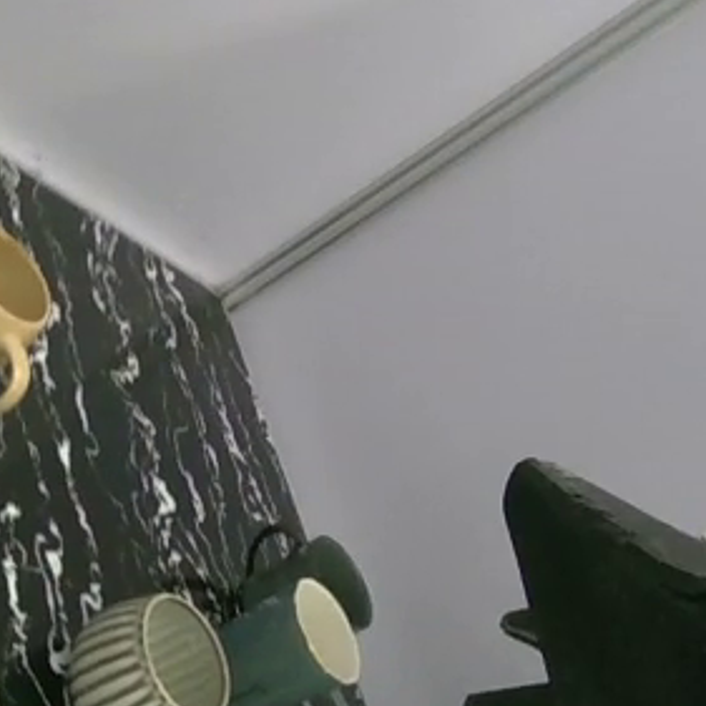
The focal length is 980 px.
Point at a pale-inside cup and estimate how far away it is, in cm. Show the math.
Location: (330, 636)
Edges: (302, 580), (353, 681)
Span in the image = √((353 - 302)² + (681 - 580)²) = 113 px
True span ≈ 8.3 cm
Distance from the camera = focal length × true span / span in the image = 980 × 8.3 / 113 = 72.0 cm
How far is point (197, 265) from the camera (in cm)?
123.6
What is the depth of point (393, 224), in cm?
121.8
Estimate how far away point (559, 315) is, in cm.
106.0
